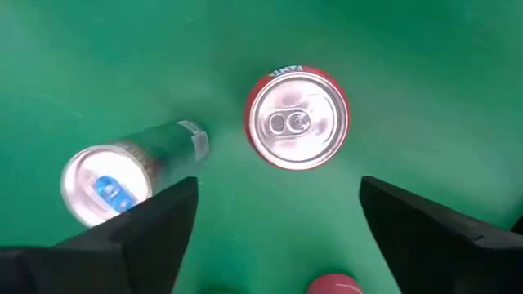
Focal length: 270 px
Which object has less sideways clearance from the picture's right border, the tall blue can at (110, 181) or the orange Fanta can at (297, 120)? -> the orange Fanta can
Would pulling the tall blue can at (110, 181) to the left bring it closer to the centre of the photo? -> no
